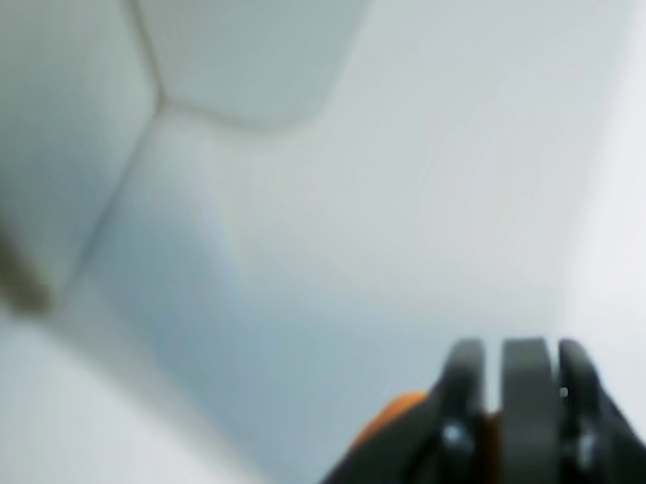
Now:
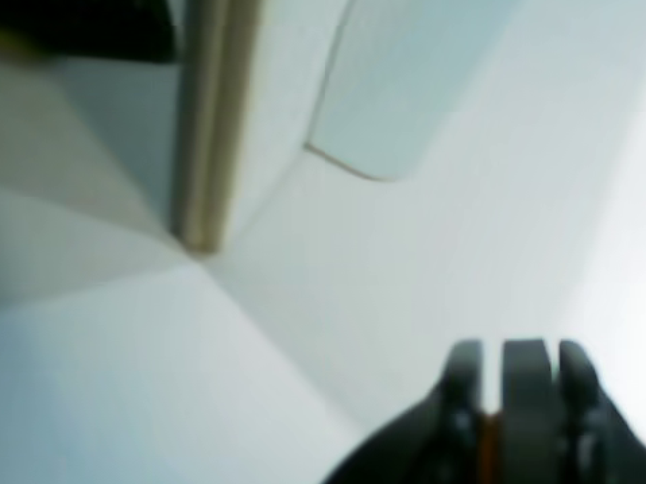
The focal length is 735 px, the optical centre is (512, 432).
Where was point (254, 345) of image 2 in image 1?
[121, 425]
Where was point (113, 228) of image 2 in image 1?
out of view
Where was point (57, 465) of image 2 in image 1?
out of view
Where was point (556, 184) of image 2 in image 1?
[531, 60]
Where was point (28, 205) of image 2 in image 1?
out of view
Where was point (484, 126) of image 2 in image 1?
out of view
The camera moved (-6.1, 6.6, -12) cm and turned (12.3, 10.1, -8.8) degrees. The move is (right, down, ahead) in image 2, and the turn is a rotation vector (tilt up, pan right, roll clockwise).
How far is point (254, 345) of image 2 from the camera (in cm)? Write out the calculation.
In image 1: (121, 425)
Lens distortion: small
Corrected for the turn = (121, 425) rotated by (-12.3, -10.1, 8.8) degrees = (-77, 514)
Parallax in x = -77 - 254 = -331 px
Pixels from centre = -77 - 512 = -589 px
Depth = (focal length * move right - pixels from centre * move ahead) / parallax = (735 * (-6.1) - (-589) * (-12)) / (-331) = (-4483.5 - 7068) / (-331) = -11551.5 / (-331) = 34.9 cm
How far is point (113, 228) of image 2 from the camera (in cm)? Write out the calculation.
In image 1: out of view, so can't triangulate
Depth by eye: about 35.2 cm
